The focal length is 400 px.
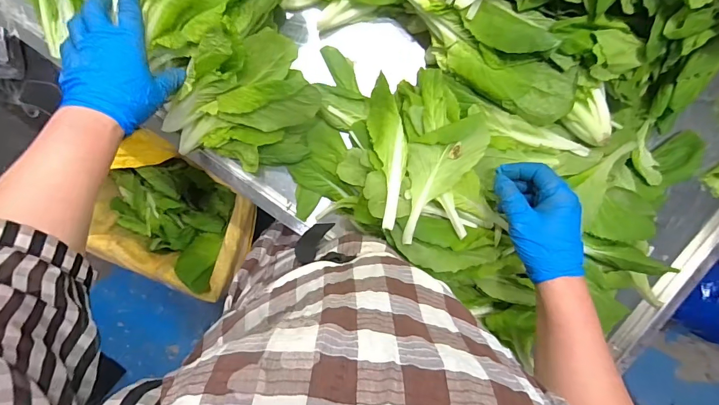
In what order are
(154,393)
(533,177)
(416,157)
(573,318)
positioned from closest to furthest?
(154,393)
(573,318)
(533,177)
(416,157)

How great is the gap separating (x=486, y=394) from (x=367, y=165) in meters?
0.319

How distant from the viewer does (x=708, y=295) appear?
3.802ft

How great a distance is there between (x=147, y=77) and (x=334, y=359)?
0.349 metres

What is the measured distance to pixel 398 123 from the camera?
497 millimetres

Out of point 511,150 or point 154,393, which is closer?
point 154,393

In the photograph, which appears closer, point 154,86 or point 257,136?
point 154,86

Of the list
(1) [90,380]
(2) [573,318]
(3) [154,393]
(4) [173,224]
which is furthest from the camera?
(4) [173,224]

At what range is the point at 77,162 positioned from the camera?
0.354m

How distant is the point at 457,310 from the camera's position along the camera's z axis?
1.207 feet

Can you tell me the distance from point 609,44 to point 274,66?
0.389 metres

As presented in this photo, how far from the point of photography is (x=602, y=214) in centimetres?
50.6

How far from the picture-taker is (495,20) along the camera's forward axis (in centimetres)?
45.0

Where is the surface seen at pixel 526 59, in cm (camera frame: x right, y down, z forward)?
(20.0, -17.1, 48.3)

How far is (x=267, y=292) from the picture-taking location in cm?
42.1

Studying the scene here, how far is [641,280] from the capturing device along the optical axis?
0.600 m

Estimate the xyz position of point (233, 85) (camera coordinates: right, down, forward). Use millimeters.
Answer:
(-150, -140, 481)

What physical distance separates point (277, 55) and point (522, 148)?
1.085 feet

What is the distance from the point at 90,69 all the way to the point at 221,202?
19.87 inches

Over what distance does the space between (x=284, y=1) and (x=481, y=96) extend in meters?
0.301

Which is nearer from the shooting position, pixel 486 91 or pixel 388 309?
pixel 388 309

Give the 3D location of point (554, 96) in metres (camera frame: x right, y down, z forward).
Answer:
(0.233, -0.126, 0.481)

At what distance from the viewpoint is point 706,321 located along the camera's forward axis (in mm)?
1288
